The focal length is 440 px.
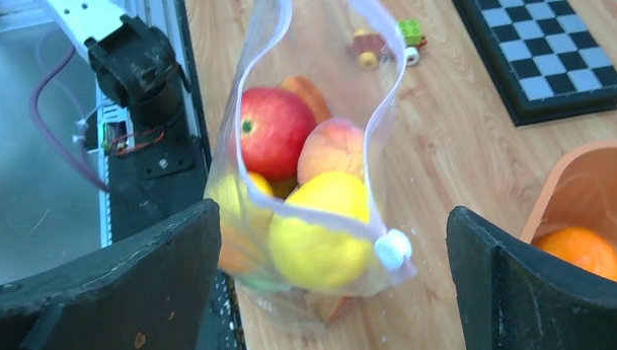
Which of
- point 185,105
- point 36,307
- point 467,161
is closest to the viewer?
point 36,307

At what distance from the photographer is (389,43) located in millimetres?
242

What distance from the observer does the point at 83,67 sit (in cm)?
67.8

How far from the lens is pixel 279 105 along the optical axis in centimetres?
33.3

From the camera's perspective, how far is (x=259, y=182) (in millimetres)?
327

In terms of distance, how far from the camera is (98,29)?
48.1 centimetres

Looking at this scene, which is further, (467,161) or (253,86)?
(467,161)

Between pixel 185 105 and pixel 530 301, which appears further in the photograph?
pixel 185 105

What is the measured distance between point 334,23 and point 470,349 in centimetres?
22.1

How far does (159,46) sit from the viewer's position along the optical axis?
500mm

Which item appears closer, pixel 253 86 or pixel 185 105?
pixel 253 86

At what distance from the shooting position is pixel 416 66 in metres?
0.632

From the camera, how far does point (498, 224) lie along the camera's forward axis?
499 millimetres

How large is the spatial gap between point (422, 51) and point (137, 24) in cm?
39.6

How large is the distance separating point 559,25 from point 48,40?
78.8 cm

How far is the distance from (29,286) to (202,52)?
640mm

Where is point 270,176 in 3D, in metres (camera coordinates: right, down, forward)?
(-0.028, 0.000, 0.338)

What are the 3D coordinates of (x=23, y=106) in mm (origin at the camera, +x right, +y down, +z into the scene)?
(-400, -98, 648)

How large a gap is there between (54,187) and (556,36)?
0.713 metres

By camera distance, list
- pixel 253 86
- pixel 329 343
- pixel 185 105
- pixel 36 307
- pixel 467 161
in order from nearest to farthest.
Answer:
1. pixel 36 307
2. pixel 253 86
3. pixel 329 343
4. pixel 467 161
5. pixel 185 105

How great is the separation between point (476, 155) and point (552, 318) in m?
0.516

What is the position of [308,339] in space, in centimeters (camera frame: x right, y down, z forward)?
(0.1, 16.9, 45.7)

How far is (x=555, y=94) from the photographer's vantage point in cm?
54.1
